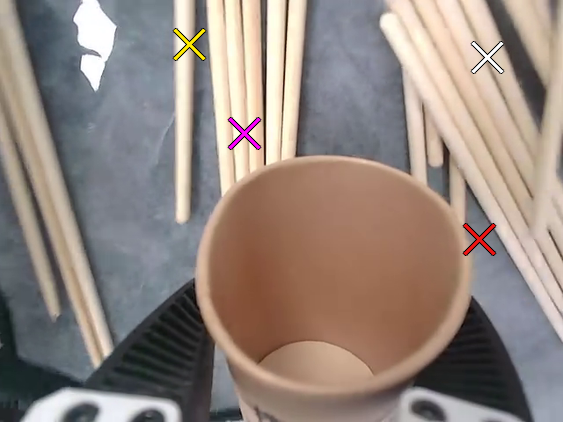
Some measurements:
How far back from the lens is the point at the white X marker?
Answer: Roughly 5.1 inches.
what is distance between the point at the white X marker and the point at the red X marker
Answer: Just about 3.2 inches.
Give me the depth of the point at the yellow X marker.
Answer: Its depth is about 5.3 inches.
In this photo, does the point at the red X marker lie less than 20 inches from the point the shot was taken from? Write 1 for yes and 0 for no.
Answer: 1
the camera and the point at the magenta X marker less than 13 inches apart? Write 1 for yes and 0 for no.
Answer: 1
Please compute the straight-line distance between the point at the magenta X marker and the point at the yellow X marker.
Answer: roughly 1.4 inches
